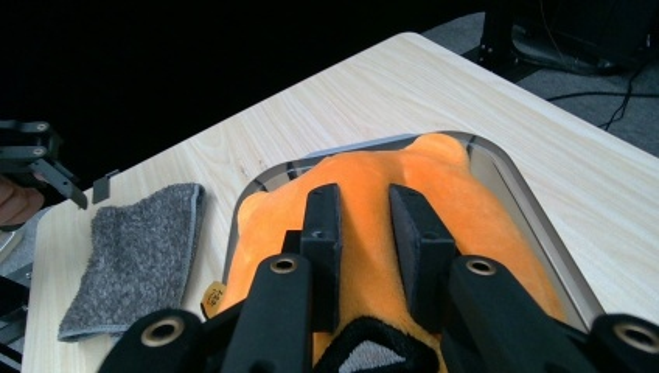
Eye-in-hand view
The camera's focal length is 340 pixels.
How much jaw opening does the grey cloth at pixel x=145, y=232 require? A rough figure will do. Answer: 9 cm.
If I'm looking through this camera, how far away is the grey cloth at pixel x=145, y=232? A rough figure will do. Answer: 34 cm.
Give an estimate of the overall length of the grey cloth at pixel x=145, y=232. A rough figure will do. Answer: 15 cm.
